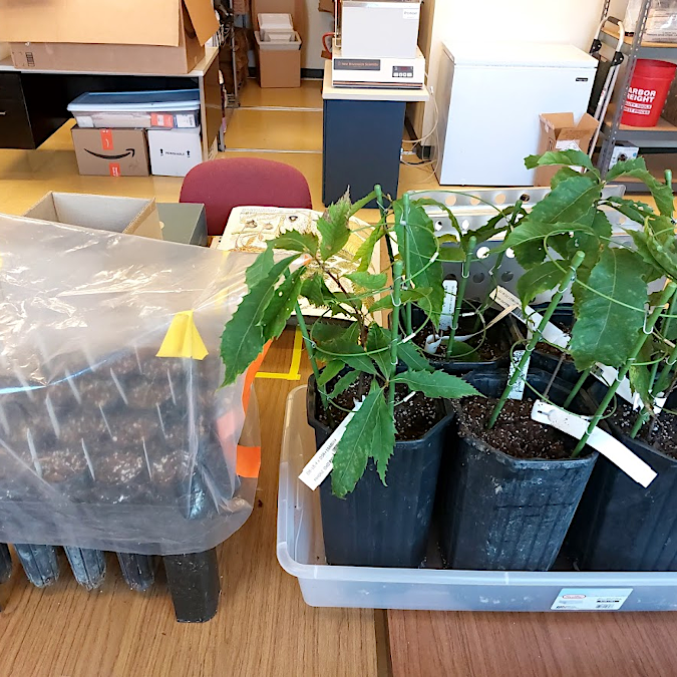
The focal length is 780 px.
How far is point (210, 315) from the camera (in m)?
0.75
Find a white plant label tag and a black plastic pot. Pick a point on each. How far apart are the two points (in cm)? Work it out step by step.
White plant label tag: pixel (595, 440), depth ≈ 75.7 cm
Black plastic pot: pixel (510, 494), depth ≈ 76.5 cm
Gap in the image plane ≈ 9.7 cm
Depth gap = 76.5 - 75.7 = 0.8 cm
Total distance = sqrt(gap in the image plane^2 + depth gap^2) = sqrt(9.7^2 + 0.8^2) = 9.7 cm
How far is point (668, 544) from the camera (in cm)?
79.7
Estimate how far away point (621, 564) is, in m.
0.81
